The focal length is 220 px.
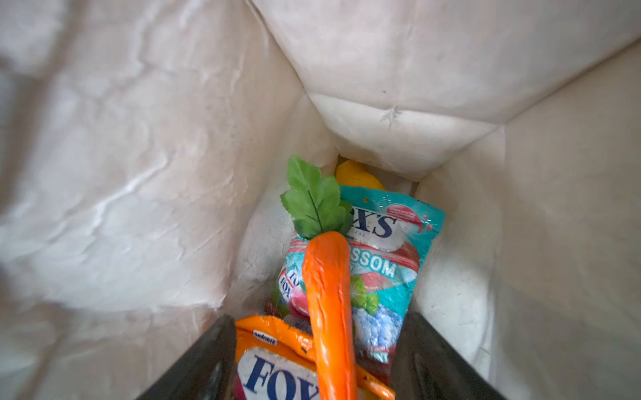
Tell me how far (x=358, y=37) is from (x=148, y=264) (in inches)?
4.95

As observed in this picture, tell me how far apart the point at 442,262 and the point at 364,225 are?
0.069 meters

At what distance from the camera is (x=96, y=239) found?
0.081 metres

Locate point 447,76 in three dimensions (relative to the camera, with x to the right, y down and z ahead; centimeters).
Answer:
(4.8, -4.3, 8.5)

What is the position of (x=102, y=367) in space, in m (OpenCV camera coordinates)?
(-0.109, 0.079, 0.111)

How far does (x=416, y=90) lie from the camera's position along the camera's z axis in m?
0.098

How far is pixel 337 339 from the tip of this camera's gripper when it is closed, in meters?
0.049

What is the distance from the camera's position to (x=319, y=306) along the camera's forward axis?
138mm

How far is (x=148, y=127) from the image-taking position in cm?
6.9

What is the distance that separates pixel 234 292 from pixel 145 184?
0.421 ft

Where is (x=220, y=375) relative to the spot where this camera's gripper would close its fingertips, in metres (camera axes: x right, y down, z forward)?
(-0.035, 0.011, -0.013)

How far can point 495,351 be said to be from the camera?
13.7 cm

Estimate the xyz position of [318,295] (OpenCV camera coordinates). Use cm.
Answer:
(-0.1, 5.7, 13.9)

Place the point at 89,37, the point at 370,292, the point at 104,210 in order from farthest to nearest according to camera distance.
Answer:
1. the point at 370,292
2. the point at 104,210
3. the point at 89,37

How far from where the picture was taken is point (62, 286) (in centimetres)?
8.9

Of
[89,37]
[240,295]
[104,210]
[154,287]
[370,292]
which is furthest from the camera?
[240,295]

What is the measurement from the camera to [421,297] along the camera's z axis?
0.636ft

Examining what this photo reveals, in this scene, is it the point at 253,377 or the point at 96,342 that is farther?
the point at 253,377

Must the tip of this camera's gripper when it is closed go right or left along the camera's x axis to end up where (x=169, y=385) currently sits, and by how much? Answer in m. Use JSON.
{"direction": "left", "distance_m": 0.039}

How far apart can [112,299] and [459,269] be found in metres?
0.211

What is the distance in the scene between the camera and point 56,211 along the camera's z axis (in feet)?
0.220

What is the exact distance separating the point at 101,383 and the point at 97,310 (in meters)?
0.037

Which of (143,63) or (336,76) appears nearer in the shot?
(143,63)

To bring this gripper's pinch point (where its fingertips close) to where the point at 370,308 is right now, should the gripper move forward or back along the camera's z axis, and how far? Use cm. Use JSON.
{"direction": "forward", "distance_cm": 6.8}

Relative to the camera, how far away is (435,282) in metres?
0.185

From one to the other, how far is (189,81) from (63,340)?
12.0 cm

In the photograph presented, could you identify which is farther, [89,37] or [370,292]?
[370,292]
